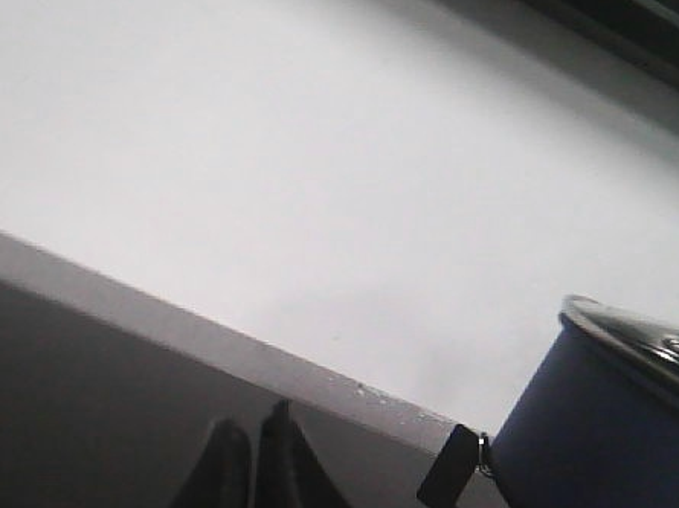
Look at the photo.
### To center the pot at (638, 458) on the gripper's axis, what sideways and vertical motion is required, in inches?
To line the gripper up with the pot at (638, 458) in its own frame, it should move 5.9 in to the right and 4.0 in down.

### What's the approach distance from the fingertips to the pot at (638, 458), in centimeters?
14.8 cm in the pointing direction.

